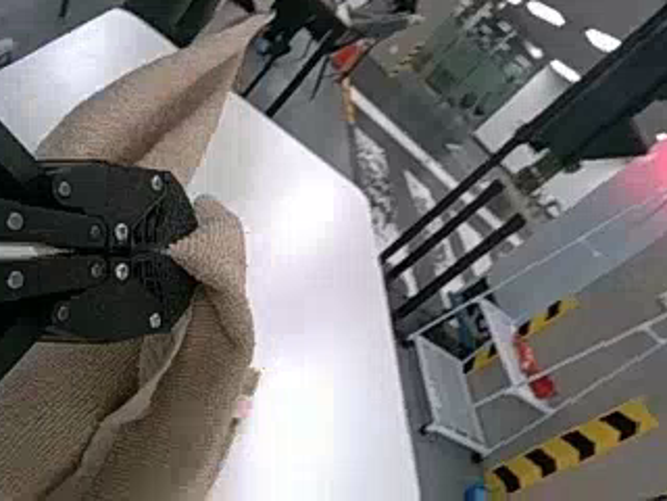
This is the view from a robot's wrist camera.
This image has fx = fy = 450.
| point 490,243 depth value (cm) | 224 |
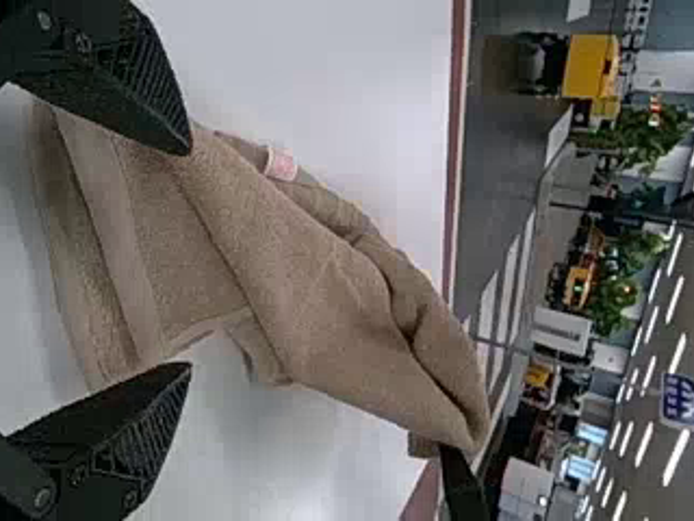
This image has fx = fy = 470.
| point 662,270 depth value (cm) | 1039 |
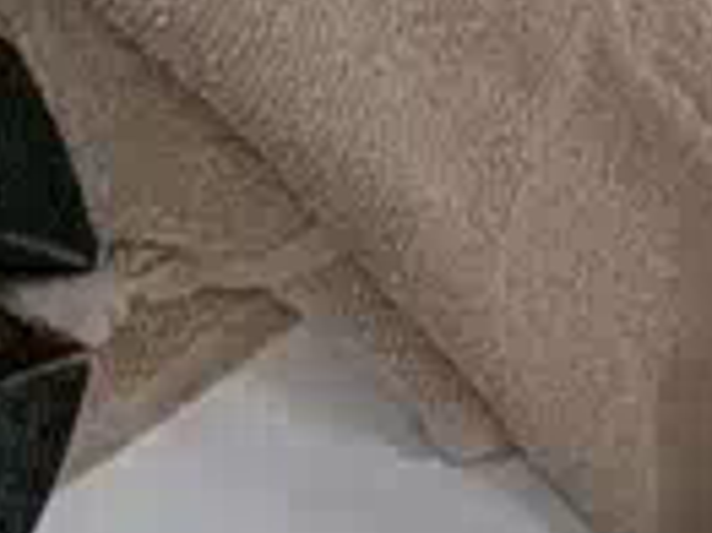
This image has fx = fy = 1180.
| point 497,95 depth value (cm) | 23 |
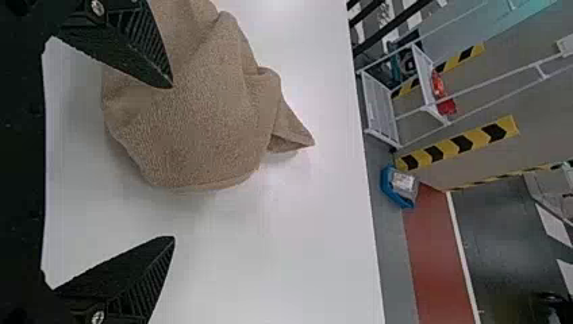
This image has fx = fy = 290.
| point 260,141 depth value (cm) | 29 |
